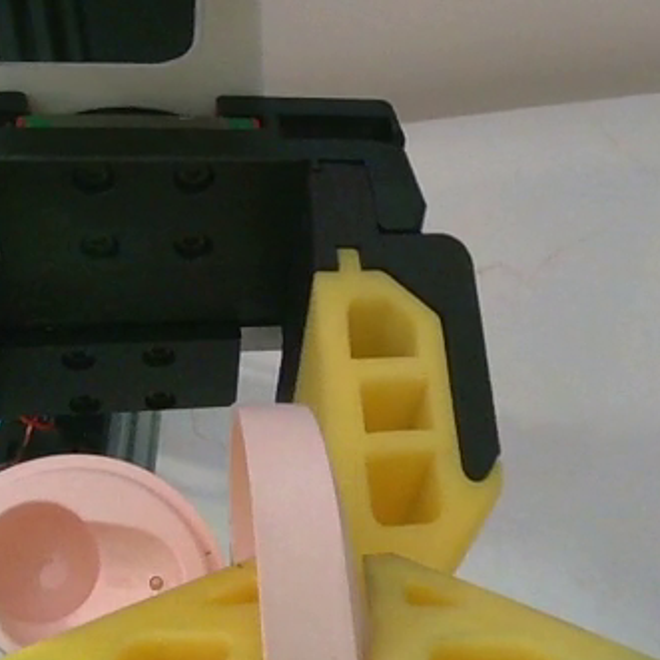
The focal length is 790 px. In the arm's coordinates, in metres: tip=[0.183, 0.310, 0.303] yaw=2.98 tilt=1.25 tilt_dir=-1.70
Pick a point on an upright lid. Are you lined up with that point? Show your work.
Upright lid: pixel (296, 531)
Where the gripper would land if it went straight down: (332, 591)
Error right in the picture ≈ -0.002 m
Error up in the picture ≈ -0.008 m (measured in the arm's xy plane; from this camera angle, the point appears above the landing spot)
Picture right, in the arm's axes = (cos(yaw), sin(yaw)) = (cos(2.98), sin(2.98)) = (-0.987, 0.161)
Picture up, in the arm's axes = (-sin(yaw), cos(yaw)) = (-0.161, -0.987)
Move = error right · picture right + error up · picture up = -0.002 · (-0.987, 0.161) + (-0.008) · (-0.161, -0.987) = (0.003, 0.008) m
New position = tip + move = (0.183, 0.310) + (0.003, 0.008) = (0.186, 0.318) m
Length of the move = √(0.003² + 0.008²) = 0.009 m
Lined up (within 0.02 m)? 0.009 < 0.02, so yes
